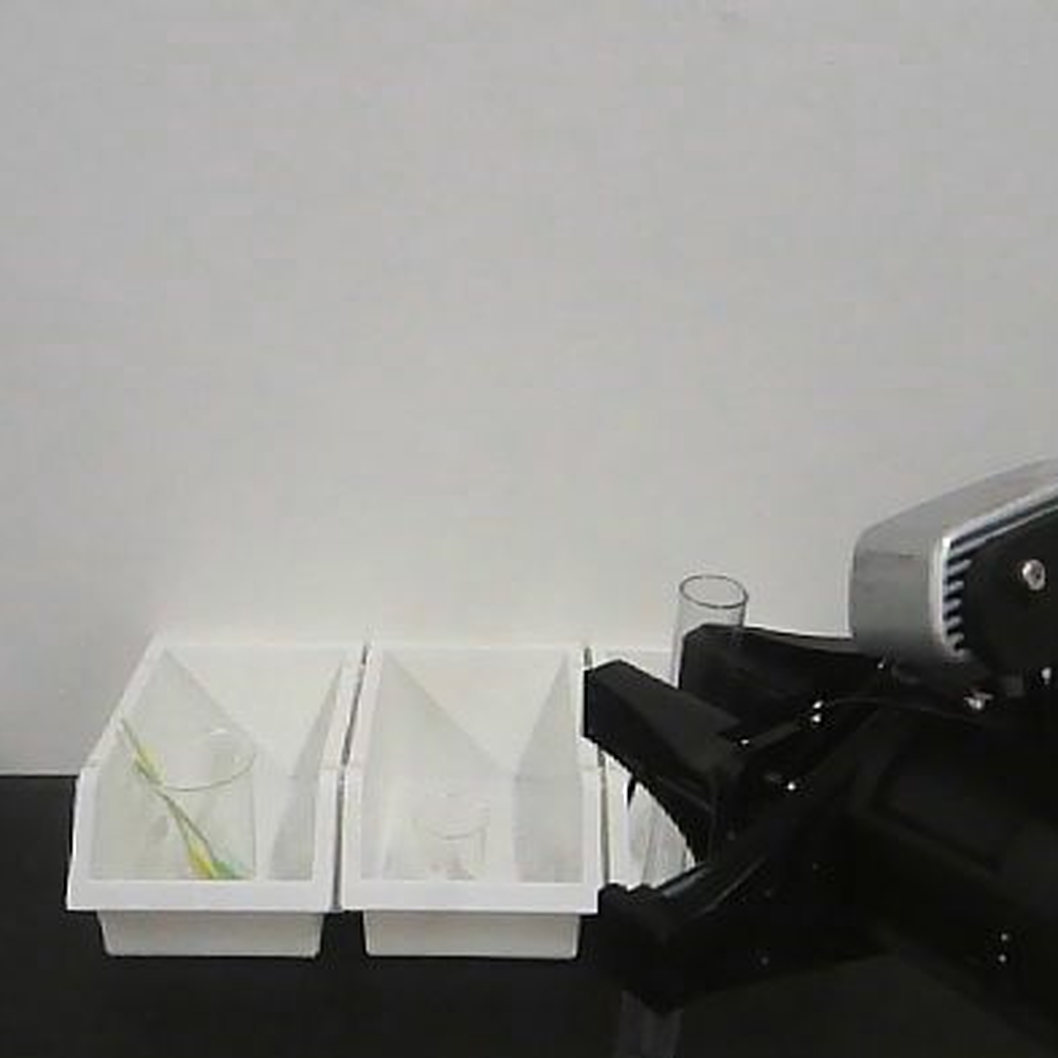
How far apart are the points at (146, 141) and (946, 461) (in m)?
0.564
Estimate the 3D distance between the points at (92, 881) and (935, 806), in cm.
61.1
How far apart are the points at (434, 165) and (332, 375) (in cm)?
14.8
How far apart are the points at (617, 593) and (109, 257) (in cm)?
40.8
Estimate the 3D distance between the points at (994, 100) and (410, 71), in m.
0.355
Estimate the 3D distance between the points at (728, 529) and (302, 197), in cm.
35.7
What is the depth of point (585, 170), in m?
0.823
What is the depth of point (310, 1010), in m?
0.772
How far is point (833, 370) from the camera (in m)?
0.875
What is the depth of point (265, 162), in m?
0.825
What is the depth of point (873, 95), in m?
0.807
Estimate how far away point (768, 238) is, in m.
0.839
